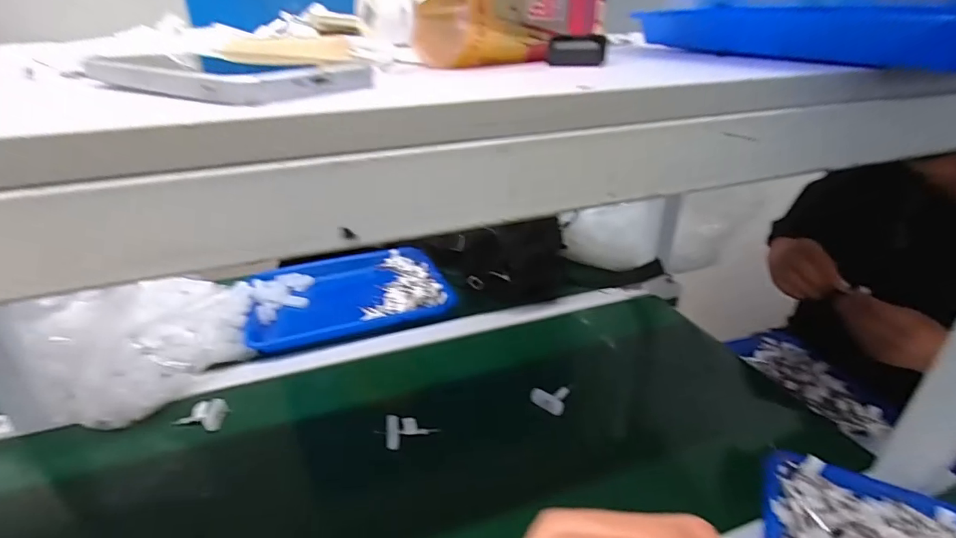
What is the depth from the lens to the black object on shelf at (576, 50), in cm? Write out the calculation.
Edges: (547, 51), (606, 50)
Actual size parallel to the image plane ≈ 3.9 cm
Size in pixels = √((606 − 547)² + (51 − 50)²) = 59 px
Focal length ≈ 480 px
Distance from the camera = focal length × actual size / size in pixels = 480 × 3.9 / 59 = 31.7 cm
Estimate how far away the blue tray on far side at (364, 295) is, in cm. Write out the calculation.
Edges: (244, 332), (453, 287)
Actual size parallel to the image plane ≈ 37.5 cm
Size in pixels = √((453 − 244)² + (332 − 287)²) = 214 px
Distance from the camera = focal length × actual size / size in pixels = 480 × 37.5 / 214 = 84.1 cm
